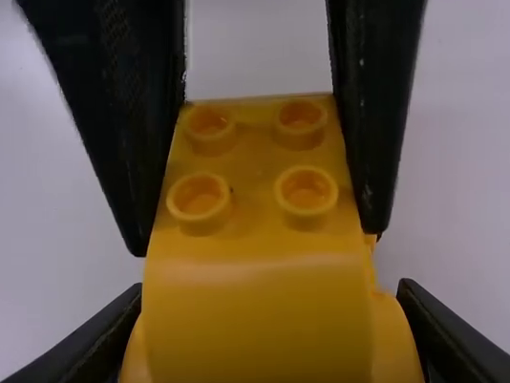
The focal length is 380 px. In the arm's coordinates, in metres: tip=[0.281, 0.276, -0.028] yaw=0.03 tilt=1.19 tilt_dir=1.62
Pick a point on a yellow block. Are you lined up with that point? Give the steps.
Yellow block: at (257, 314)
Where the gripper would land, going straight down: (275, 303)
Offset right in the image ~ -0.001 m
Offset up in the image ~ -0.016 m
Image right, in the arm's axes = (cos(yaw), sin(yaw)) = (cos(0.03), sin(0.03)) = (1.000, 0.030)
Image up, in the arm's axes = (-sin(yaw), cos(yaw)) = (-0.030, 1.000)
Move = offset right * image right + offset up * image up = -0.001 * (1.000, 0.030) + (-0.016) * (-0.030, 1.000) = (-0.001, -0.016) m
Goal = tip + move = (0.281, 0.276) + (-0.001, -0.016) = (0.280, 0.260) m
Distance to move = sqrt((-0.001)**2 + (-0.016)**2) = 0.016 m
Lined up (within 0.02 m)? 0.016 < 0.02, so yes
